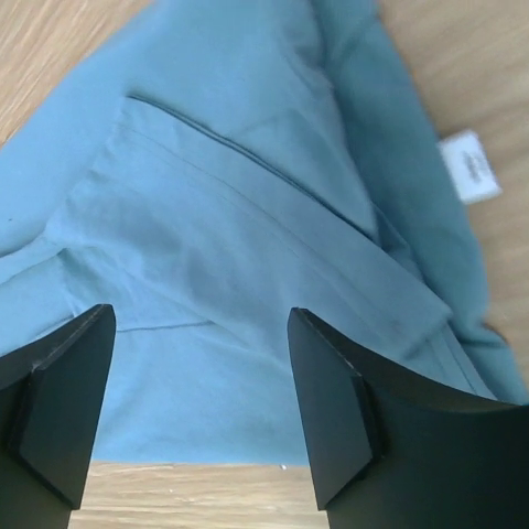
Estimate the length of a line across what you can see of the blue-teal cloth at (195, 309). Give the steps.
Actual span ≈ 26.4 cm
Edges: (119, 32), (237, 462)
Span in the image = √((237 − 119)² + (462 − 32)²) = 446 px
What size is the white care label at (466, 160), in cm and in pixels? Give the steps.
Actual span ≈ 2.6 cm
Edges: (455, 135), (483, 199)
Span in the image = √((483 − 455)² + (199 − 135)²) = 70 px
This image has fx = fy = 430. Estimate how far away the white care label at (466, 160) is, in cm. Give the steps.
Depth = focal length × actual span ÷ span in the image = 430 × 2.6 ÷ 70 = 16.0 cm
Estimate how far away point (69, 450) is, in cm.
10.4
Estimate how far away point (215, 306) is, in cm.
25.0
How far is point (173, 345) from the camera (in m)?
0.279
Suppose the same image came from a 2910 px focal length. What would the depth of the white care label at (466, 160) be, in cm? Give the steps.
Depth = focal length × actual span ÷ span in the image = 2910 × 2.6 ÷ 70 = 108.1 cm
